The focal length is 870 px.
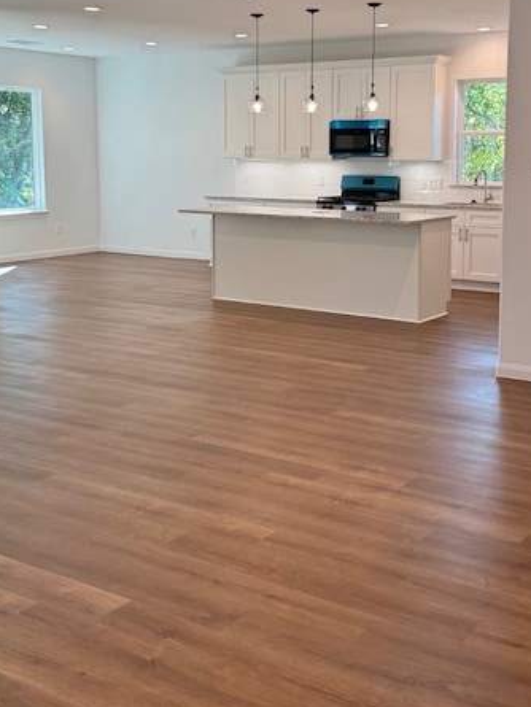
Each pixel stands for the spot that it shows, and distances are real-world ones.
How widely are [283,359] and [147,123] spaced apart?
6521mm

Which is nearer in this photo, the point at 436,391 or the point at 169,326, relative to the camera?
the point at 436,391

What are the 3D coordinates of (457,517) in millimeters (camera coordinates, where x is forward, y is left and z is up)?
(3471, -752, -632)

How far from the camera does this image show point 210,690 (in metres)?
2.44

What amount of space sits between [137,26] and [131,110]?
319 cm

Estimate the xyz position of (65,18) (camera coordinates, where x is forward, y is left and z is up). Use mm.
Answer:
(7949, 1886, 3162)

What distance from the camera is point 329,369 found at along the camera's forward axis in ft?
18.7

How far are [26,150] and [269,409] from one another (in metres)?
7.54

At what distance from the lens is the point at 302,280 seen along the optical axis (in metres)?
7.71

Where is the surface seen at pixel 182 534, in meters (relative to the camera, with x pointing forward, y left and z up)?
(3.34, 0.31, -0.66)

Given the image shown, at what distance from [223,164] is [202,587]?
8.53 meters

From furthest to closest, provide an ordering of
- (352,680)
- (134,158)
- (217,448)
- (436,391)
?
(134,158)
(436,391)
(217,448)
(352,680)

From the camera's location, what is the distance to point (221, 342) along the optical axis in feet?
21.3

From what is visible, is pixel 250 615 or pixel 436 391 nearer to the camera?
pixel 250 615

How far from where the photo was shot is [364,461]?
4.06m

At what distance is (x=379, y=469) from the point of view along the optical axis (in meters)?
3.96

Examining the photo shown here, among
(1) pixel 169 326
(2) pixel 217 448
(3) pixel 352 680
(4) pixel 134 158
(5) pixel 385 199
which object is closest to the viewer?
(3) pixel 352 680

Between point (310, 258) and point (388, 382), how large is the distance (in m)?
2.46

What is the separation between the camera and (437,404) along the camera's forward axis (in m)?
4.94

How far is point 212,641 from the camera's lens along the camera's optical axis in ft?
8.75

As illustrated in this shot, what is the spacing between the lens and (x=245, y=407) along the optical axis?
4884 mm

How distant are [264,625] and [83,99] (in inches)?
399

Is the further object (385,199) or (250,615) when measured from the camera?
(385,199)
